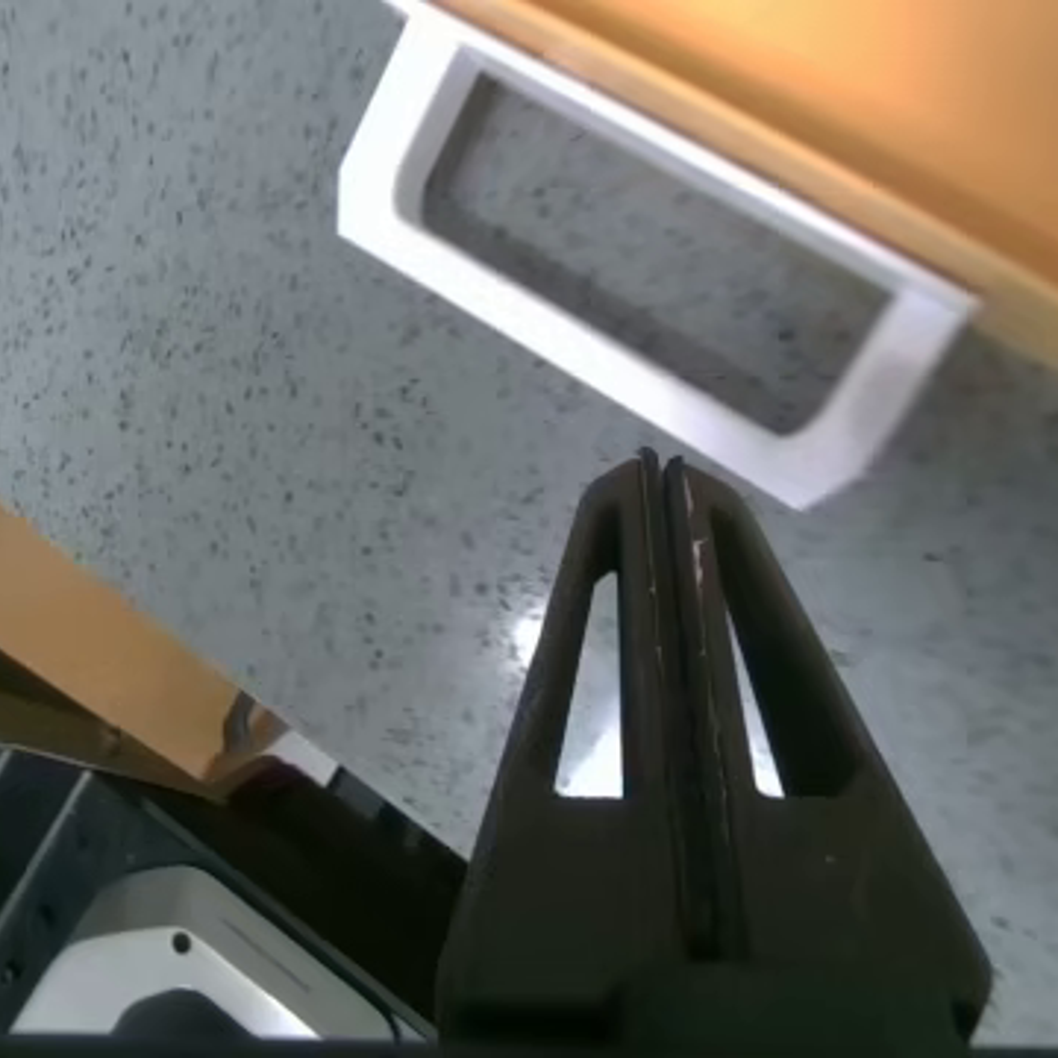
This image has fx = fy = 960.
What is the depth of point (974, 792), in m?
0.237
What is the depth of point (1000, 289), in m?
0.187
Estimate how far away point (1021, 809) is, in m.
0.235
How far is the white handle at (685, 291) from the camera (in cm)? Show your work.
Actual size ≈ 14.4 cm
Edge pixels: (369, 114), (903, 413)
Size in pixels = √((903 − 369)² + (413 − 114)²) = 612 px
Distance from the camera = focal length × actual size ÷ size in pixels = 960 × 14.4 ÷ 612 = 22.6 cm
